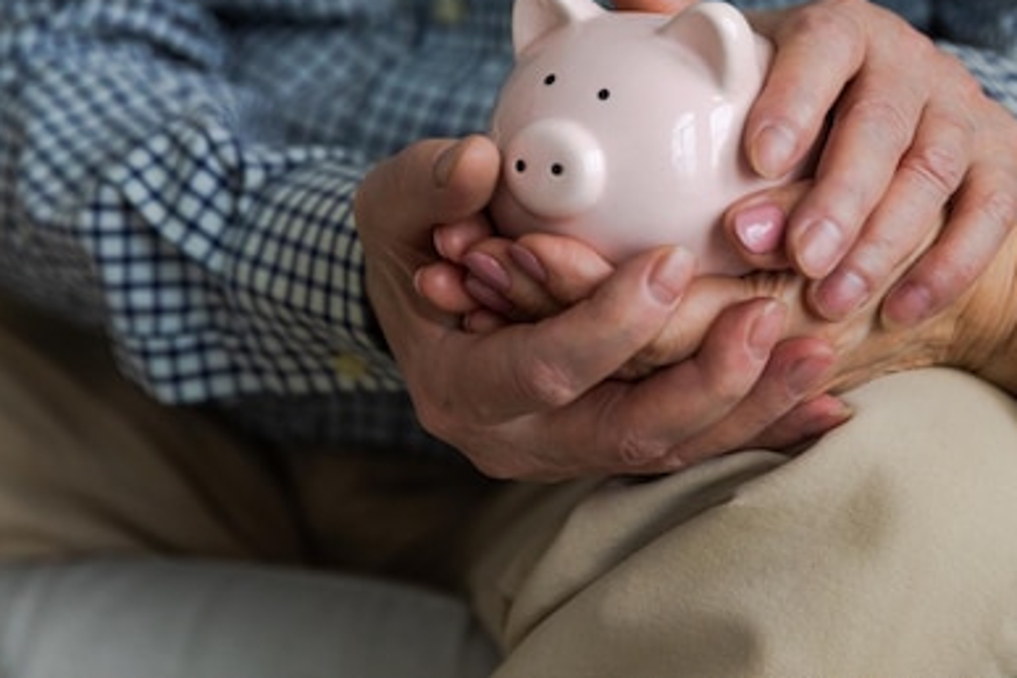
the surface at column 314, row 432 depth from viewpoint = 1162 millimetres
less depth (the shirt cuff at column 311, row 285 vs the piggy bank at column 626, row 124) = the piggy bank
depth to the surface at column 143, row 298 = 1063 millimetres
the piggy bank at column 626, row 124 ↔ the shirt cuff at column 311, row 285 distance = 213 millimetres
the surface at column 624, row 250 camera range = 845 millimetres
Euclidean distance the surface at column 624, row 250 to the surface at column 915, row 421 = 109 millimetres
